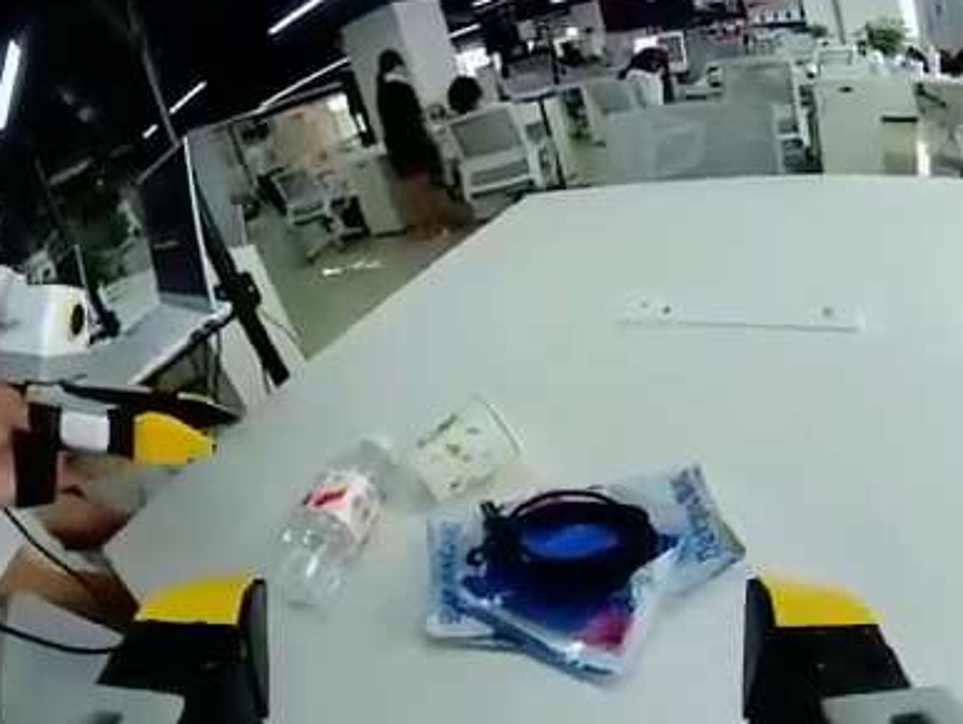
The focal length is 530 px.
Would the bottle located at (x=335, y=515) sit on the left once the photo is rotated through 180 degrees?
No.
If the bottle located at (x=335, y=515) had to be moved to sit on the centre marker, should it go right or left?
Right.
